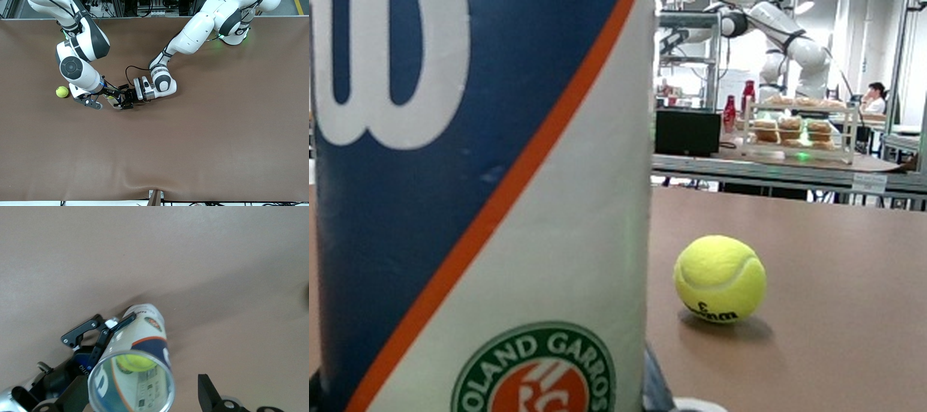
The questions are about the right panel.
Question: The upright cylindrical tennis-ball can located at 483,173: nearer than 20 cm to the end effector's fingertips?
Answer: yes

